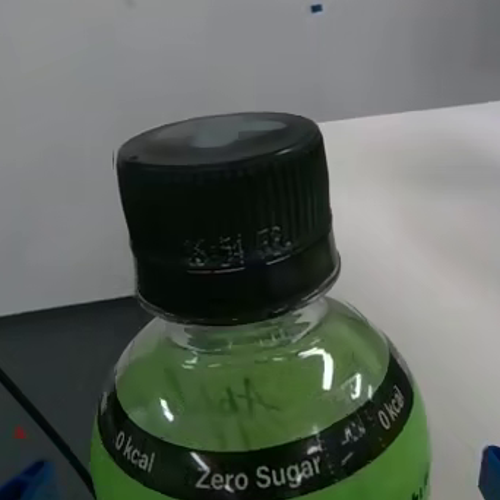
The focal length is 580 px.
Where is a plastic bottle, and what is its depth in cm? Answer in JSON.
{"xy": [263, 484], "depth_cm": 8.0}
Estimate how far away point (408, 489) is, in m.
0.090
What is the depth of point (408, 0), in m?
1.602
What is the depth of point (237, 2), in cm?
153.9
